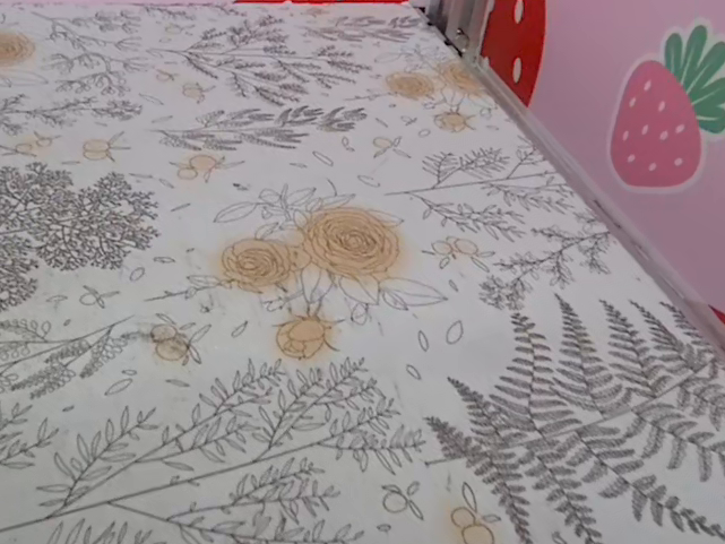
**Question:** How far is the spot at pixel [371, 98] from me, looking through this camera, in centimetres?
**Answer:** 39.8

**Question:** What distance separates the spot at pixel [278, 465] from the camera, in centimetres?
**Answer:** 22.7

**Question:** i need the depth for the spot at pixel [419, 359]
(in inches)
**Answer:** 10.5

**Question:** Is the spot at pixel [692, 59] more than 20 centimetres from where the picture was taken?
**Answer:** Yes.

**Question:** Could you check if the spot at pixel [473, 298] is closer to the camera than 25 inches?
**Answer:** Yes.

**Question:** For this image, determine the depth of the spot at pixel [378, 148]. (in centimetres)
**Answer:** 36.3

